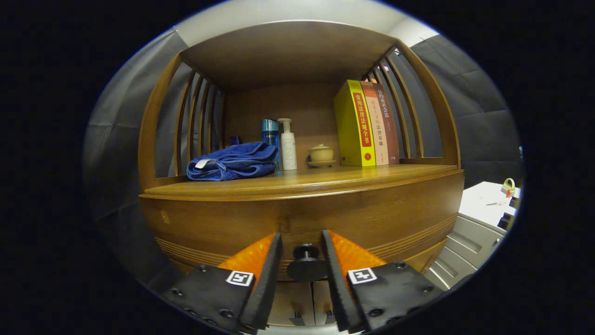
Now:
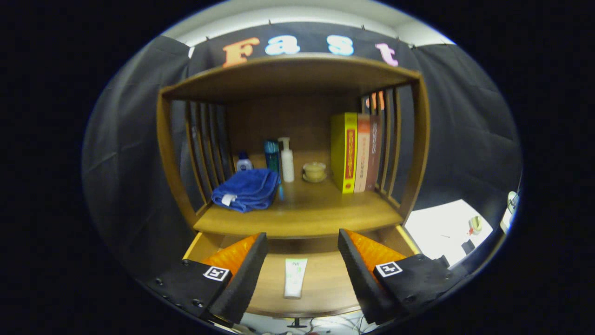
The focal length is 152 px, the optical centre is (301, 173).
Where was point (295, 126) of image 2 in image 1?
[297, 111]
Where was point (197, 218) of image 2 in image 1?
[156, 185]
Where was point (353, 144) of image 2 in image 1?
[363, 106]
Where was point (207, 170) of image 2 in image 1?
[191, 138]
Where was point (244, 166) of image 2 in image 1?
hidden
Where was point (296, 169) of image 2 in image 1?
[299, 155]
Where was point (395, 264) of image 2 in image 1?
on the gripper
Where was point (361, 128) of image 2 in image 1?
[367, 92]
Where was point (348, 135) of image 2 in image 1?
[356, 98]
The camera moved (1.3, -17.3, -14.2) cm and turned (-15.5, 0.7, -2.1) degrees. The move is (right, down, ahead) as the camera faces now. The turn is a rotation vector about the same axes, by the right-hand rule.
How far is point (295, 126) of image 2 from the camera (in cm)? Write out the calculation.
Same point in image 1: (297, 111)
Lens distortion: too large to triangulate
Depth by eye ≈ 54.5 cm
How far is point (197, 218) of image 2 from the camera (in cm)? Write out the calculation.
Same point in image 1: (156, 185)
Lens distortion: too large to triangulate
Depth by eye ≈ 32.4 cm
